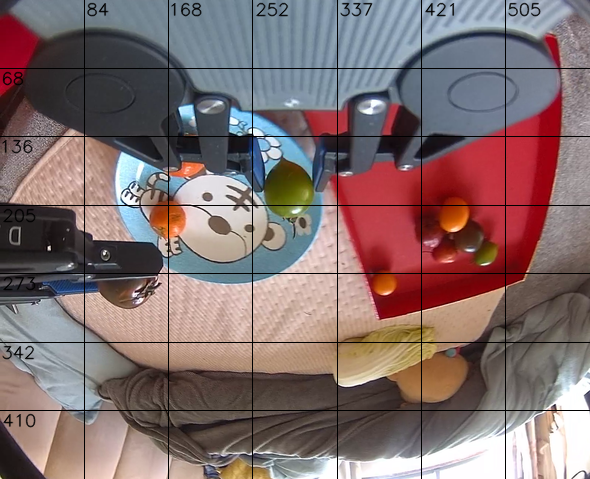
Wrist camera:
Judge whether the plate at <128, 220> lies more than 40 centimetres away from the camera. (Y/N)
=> N
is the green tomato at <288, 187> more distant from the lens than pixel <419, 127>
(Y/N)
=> Y
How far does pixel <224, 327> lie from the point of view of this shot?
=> 43.8 centimetres
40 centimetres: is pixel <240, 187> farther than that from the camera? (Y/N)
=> N
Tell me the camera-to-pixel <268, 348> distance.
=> 48.1 centimetres
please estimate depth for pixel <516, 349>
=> 44.6 centimetres
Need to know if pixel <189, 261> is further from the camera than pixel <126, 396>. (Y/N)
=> N
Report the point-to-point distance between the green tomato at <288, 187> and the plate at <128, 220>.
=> 20.0 centimetres
